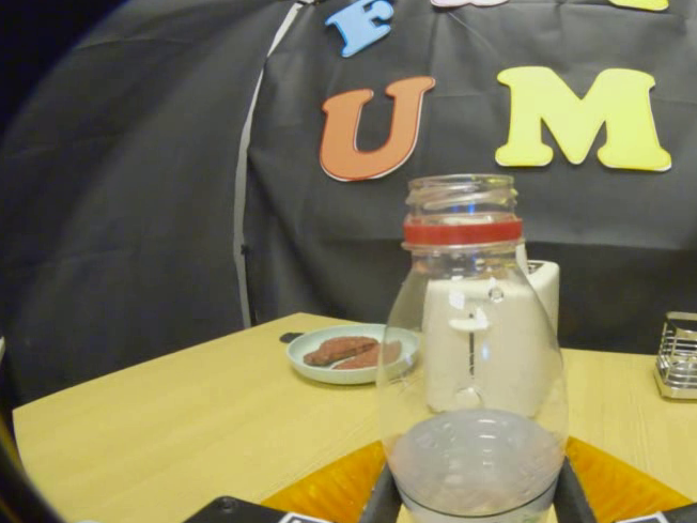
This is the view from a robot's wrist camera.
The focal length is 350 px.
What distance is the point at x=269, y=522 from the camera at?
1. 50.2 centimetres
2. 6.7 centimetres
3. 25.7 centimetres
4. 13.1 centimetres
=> 2. 6.7 centimetres
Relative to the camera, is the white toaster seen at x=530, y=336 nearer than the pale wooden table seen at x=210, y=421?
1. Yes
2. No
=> 1. Yes
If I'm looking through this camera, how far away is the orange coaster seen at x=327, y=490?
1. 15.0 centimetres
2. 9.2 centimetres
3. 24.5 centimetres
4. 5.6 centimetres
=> 2. 9.2 centimetres
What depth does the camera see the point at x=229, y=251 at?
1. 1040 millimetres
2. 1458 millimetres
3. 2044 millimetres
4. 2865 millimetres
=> 1. 1040 millimetres
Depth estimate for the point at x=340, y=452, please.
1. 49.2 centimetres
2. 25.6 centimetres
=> 2. 25.6 centimetres
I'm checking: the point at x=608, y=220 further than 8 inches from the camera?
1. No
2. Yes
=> 2. Yes
